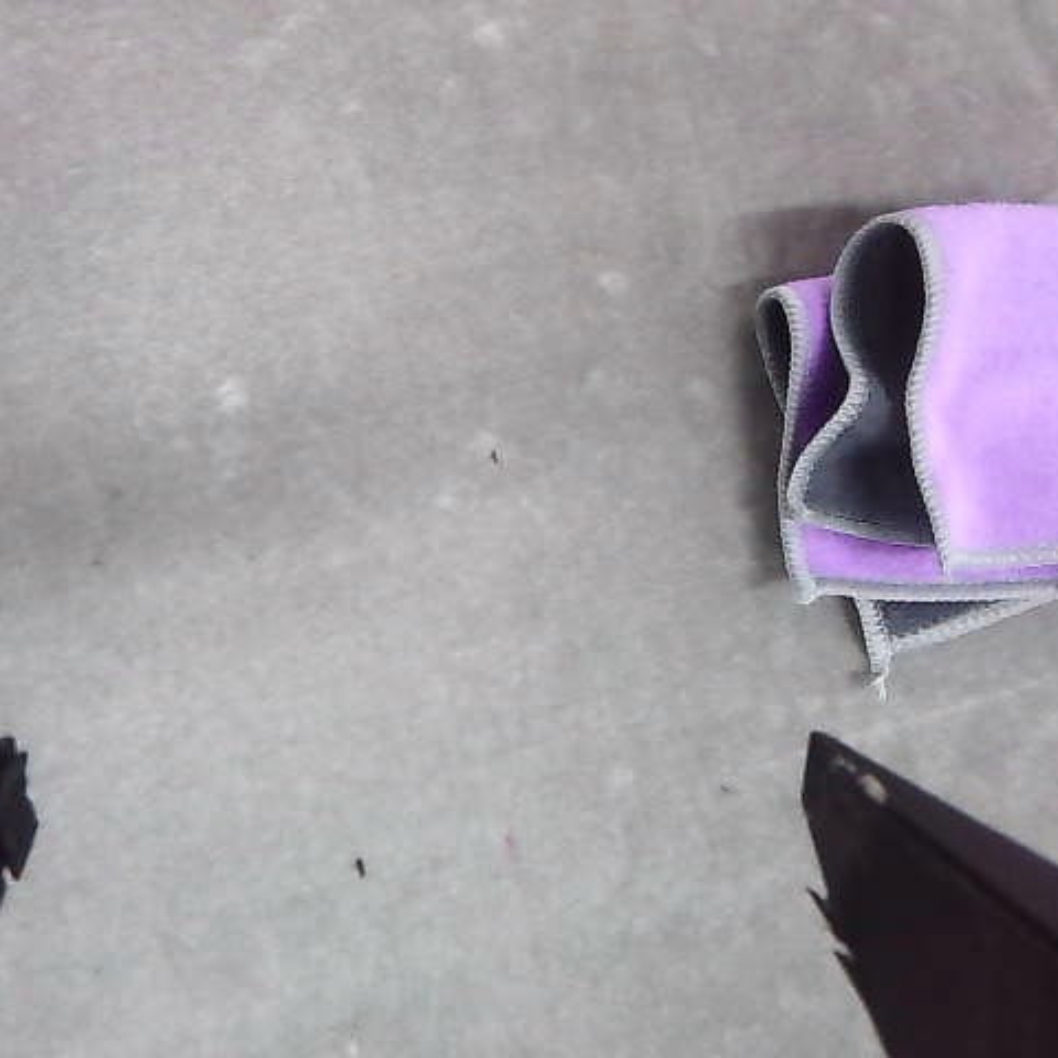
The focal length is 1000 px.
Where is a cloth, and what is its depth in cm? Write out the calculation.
Pixel: (937, 422)
Edge pixels: (923, 208), (923, 642)
Apparent size = 642 - 208 = 434 px
Actual size: about 13.1 cm
Distance from the camera = focal length * actual size / apparent size = 1000 * 13.1 / 434 = 30.2 cm
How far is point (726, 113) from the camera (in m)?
0.338
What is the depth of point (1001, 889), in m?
0.088
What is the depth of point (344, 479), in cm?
29.5
